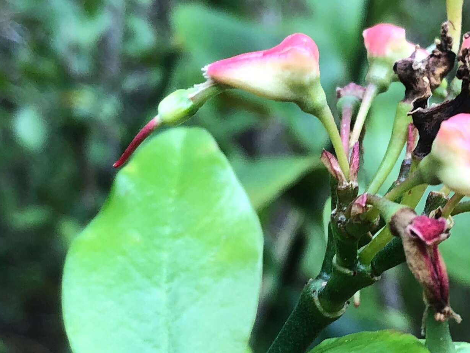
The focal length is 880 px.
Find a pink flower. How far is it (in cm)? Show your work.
Location: (275, 72)
Opposite edges: (203, 71), (317, 74)
Size in the image = sqrt((317 - 203)^2 + (74 - 71)^2) = 114 px
Actual size: about 1.1 cm
Distance from the camera = focal length * actual size / size in the image = 880 * 1.1 / 114 = 8.5 cm
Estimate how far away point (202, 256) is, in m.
0.12
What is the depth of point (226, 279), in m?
0.12
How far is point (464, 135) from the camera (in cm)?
7.7
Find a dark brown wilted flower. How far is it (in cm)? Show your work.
Location: (426, 257)
Opposite edges: (407, 207), (447, 320)
Size in the image = sqrt((447 - 407)^2 + (320 - 207)^2) = 120 px
Actual size: about 1.0 cm
Distance from the camera = focal length * actual size / size in the image = 880 * 1.0 / 120 = 7.3 cm
